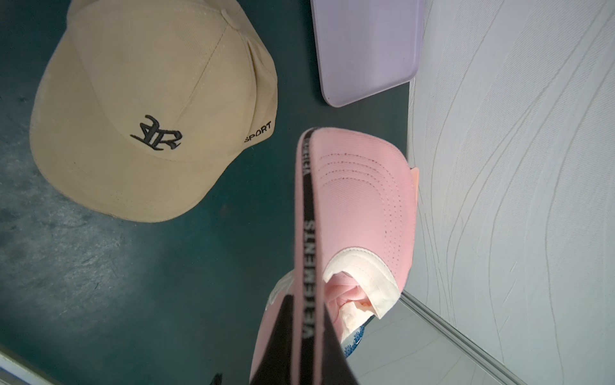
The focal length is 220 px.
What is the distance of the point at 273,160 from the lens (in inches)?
13.64

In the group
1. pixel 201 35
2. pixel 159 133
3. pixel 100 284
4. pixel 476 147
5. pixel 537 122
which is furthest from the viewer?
pixel 476 147

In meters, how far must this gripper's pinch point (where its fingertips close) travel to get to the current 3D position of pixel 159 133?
0.213

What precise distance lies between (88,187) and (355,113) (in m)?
0.404

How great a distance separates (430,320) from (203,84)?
0.936 meters

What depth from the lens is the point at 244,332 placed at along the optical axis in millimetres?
420

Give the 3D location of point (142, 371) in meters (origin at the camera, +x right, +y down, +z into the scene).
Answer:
(-0.245, 0.263, 0.326)

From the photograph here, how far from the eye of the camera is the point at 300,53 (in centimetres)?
32.1

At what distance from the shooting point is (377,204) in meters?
0.129

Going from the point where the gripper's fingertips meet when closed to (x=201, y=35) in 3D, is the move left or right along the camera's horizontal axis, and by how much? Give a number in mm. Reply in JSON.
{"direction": "left", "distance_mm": 87}

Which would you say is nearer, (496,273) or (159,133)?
(159,133)

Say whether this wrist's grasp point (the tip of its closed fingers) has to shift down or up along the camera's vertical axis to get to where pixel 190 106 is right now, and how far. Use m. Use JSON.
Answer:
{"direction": "up", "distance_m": 0.121}

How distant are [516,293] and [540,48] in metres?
0.485

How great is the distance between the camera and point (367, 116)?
1.441 ft

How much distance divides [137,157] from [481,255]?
720 mm

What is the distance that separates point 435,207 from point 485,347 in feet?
1.412

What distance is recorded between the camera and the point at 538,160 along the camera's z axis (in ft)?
1.251

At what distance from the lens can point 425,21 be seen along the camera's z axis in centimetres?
43.6

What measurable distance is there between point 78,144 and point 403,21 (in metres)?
0.526

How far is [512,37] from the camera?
34.8cm

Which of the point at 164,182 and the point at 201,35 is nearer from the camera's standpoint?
the point at 201,35

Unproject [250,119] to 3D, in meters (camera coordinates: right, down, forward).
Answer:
(-0.061, -0.070, 0.242)

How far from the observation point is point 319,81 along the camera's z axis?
1.157 feet

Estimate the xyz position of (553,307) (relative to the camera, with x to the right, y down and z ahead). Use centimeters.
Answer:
(52.3, 23.9, 45.1)

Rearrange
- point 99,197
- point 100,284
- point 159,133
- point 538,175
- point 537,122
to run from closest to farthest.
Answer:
point 159,133
point 99,197
point 100,284
point 537,122
point 538,175

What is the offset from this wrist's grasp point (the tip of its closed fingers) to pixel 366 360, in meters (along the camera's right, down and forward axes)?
(0.204, 0.482, 0.608)

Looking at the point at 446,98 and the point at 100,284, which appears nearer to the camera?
the point at 100,284
